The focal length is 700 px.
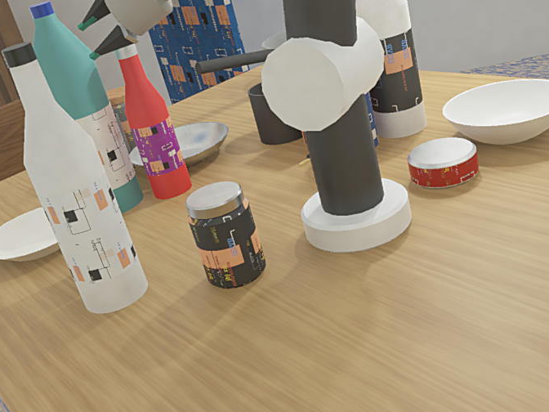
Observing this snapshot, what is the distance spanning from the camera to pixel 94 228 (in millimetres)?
750

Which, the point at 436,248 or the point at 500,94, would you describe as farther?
the point at 500,94

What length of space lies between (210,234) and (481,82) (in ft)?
2.09

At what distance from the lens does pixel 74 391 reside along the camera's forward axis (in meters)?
0.67

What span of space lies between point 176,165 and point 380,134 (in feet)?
1.02

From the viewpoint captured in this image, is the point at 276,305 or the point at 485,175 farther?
the point at 485,175

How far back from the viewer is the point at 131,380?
2.188 ft

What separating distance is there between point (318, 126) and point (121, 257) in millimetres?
262

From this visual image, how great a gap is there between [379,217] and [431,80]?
1.822 ft

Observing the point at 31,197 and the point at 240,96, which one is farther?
the point at 240,96

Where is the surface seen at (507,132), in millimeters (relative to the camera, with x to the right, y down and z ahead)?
(294, -92, 884)

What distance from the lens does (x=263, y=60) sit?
132.8 cm

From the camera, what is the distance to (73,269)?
0.78m

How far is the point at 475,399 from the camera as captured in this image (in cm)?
53.8

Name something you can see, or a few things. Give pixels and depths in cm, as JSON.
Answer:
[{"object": "can", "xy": [443, 163], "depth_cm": 84.3}, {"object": "bottle", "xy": [152, 129], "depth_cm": 100.3}, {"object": "plate", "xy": [21, 239], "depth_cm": 104.0}]

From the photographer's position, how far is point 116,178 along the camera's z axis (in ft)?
3.36

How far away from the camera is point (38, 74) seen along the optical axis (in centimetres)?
70.6

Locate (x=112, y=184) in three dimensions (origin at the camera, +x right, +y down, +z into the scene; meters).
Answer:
(-0.238, -0.032, 1.024)
